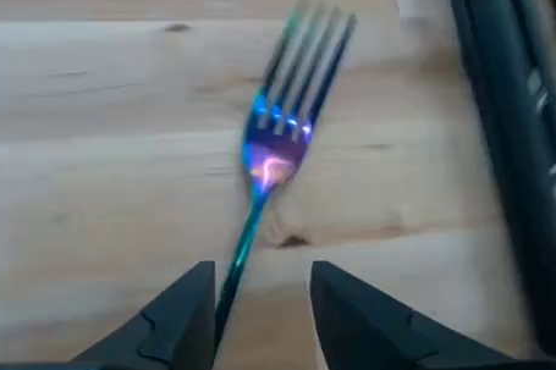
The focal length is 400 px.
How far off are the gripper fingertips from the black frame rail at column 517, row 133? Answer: 5.0 in
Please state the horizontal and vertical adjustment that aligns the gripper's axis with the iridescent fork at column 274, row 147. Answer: right by 0.2 in; up by 1.0 in
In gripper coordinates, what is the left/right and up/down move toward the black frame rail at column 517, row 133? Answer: right by 4.2 in; up by 1.1 in
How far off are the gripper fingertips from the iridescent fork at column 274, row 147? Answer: 2.2 in
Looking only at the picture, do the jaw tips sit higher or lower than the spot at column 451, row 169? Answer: lower
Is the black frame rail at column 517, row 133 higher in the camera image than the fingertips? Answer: yes
